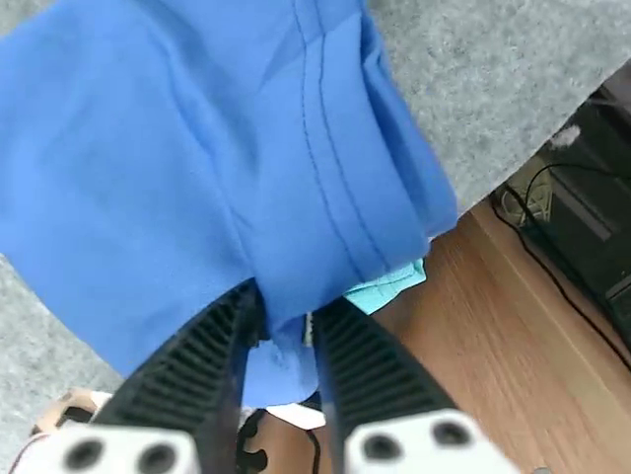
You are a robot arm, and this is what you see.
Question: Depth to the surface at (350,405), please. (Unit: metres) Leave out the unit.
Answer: 0.09

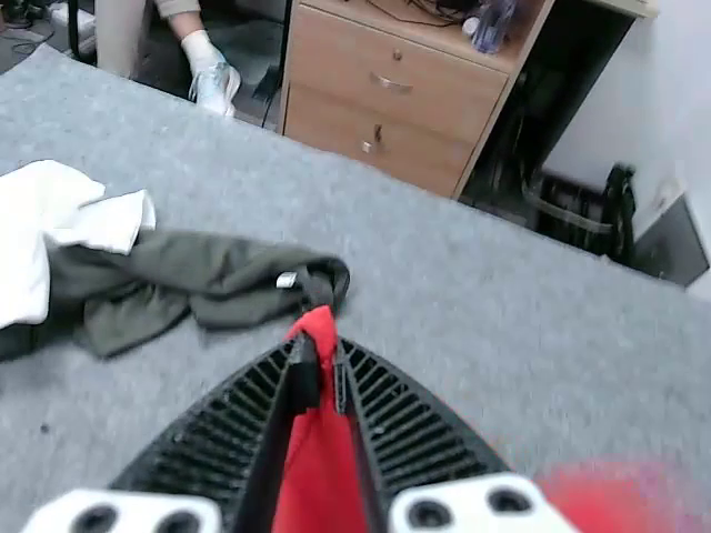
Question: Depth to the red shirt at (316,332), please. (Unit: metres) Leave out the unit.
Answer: 0.13

